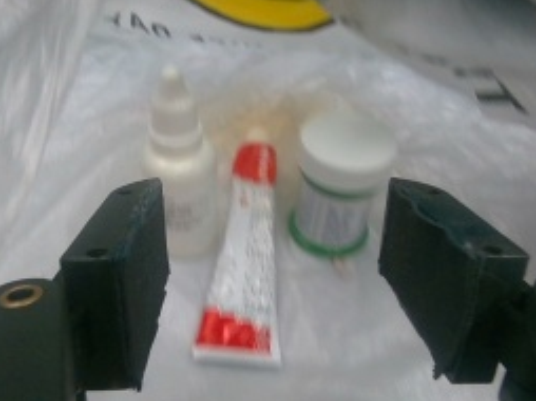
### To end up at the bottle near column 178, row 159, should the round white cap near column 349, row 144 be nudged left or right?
Left.

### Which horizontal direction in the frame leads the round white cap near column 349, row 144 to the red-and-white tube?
Left.

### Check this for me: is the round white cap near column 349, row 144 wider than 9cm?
No.

